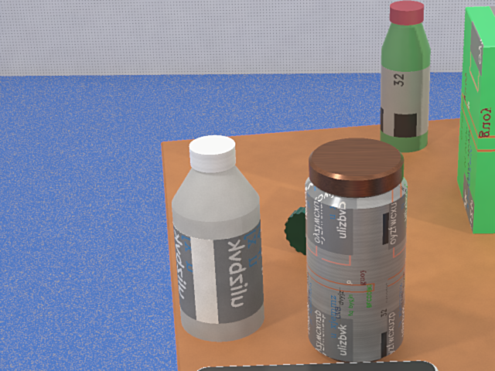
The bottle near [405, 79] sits 0.99 m from the camera.
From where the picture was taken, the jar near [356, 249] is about 0.69 m away.
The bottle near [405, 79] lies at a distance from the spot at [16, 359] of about 1.37 m.
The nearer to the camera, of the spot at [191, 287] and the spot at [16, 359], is the spot at [191, 287].
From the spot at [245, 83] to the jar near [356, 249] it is 2.72 m.
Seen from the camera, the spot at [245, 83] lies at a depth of 3.39 m.
